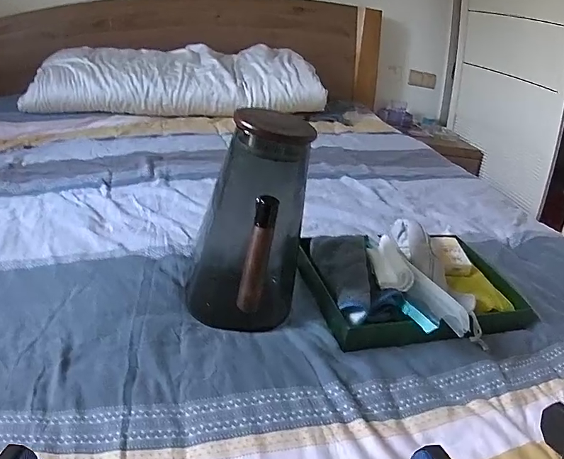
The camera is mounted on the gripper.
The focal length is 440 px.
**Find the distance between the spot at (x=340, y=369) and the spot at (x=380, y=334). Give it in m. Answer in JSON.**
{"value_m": 0.07}

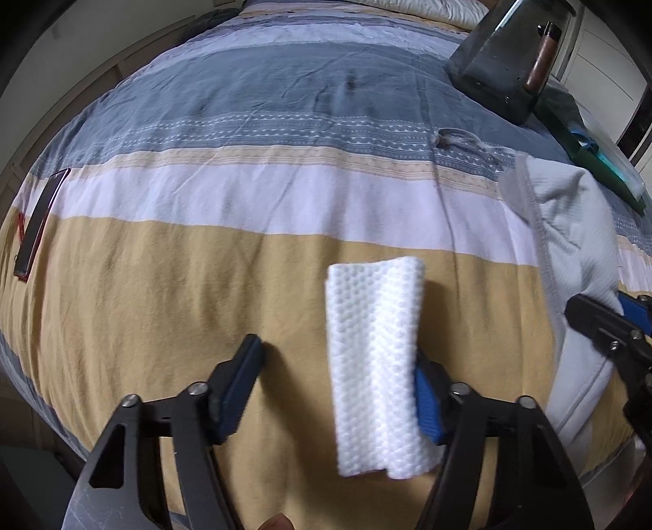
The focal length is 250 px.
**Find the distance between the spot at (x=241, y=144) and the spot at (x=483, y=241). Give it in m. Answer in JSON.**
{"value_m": 0.18}

